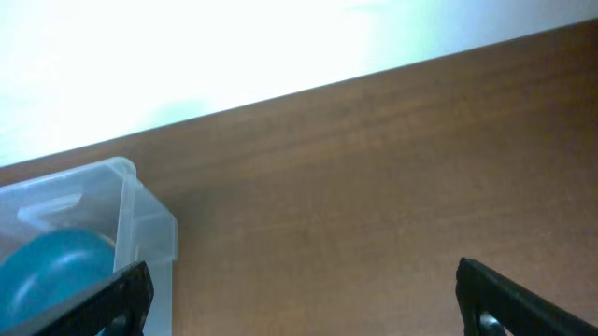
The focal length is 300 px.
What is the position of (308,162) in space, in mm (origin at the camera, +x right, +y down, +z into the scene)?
(19, -6, 467)

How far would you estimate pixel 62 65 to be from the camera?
0.429 m

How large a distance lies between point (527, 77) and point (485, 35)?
10.1cm

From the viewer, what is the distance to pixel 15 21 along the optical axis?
1.220 feet

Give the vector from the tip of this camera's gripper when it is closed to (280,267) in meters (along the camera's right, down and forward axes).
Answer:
(-0.020, 0.096, 0.300)

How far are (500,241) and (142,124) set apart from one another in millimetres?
582

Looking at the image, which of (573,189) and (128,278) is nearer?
(128,278)

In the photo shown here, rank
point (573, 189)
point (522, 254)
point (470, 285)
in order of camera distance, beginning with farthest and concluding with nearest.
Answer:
point (573, 189) > point (522, 254) > point (470, 285)

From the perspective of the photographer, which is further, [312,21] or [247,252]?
[312,21]

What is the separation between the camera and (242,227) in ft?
1.417

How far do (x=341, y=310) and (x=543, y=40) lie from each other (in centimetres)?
55.5

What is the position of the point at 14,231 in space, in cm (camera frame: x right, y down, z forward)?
(-39.3, 9.1, 41.9)

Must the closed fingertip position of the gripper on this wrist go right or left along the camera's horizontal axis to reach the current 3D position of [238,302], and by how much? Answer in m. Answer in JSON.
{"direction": "left", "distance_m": 0.073}

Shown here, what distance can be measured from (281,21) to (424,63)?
26.7 centimetres

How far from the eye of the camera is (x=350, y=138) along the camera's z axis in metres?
0.477

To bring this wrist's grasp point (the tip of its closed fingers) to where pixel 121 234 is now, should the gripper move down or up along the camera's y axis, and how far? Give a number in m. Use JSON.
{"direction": "down", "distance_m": 0.034}

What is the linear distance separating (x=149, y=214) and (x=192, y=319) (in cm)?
14.4

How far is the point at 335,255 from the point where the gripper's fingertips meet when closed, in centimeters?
31.0

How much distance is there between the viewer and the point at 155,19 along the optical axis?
1.310 feet

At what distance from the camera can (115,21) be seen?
39.2 cm

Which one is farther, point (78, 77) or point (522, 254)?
point (78, 77)

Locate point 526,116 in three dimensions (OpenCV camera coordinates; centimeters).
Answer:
(34.1, -7.5, 44.5)

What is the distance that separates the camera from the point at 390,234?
0.392m

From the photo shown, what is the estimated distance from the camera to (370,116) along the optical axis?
49.2 cm

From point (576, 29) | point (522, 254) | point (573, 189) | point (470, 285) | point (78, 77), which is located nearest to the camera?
point (470, 285)

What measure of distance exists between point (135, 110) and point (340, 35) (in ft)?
1.194

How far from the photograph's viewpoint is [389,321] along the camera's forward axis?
34.3 cm
